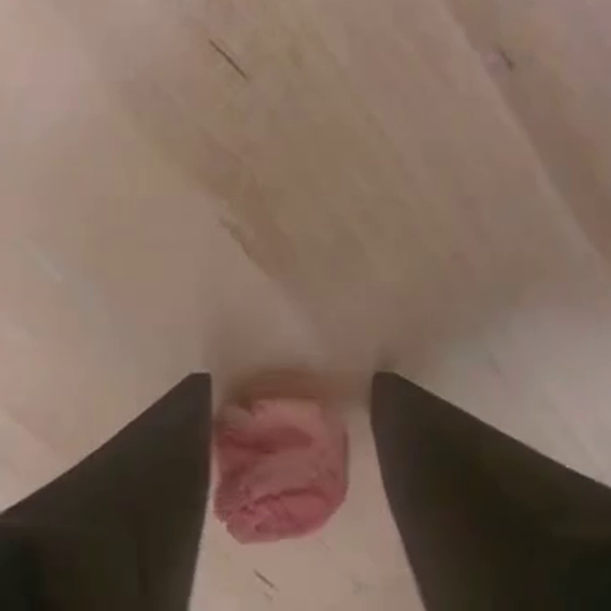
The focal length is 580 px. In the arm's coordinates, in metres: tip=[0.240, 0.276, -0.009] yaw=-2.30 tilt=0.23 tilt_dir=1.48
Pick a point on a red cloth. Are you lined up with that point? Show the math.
Red cloth: pixel (280, 430)
Where the gripper would land: (302, 392)
Error right in the image ~ -0.003 m
Error up in the image ~ -0.003 m
Image right, in the arm's axes = (cos(yaw), sin(yaw)) = (cos(-2.30), sin(-2.30)) = (-0.666, -0.746)
Image up, in the arm's axes = (-sin(yaw), cos(yaw)) = (0.746, -0.666)
Move = error right * image right + error up * image up = -0.003 * (-0.666, -0.746) + (-0.003) * (0.746, -0.666) = (0.000, 0.004) m
Target = tip + move = (0.240, 0.276) + (0.000, 0.004) = (0.240, 0.280) m
Length of the move = sqrt(0.000**2 + 0.004**2) = 0.004 m
Lined up (within 0.02 m)? 0.004 < 0.02, so yes
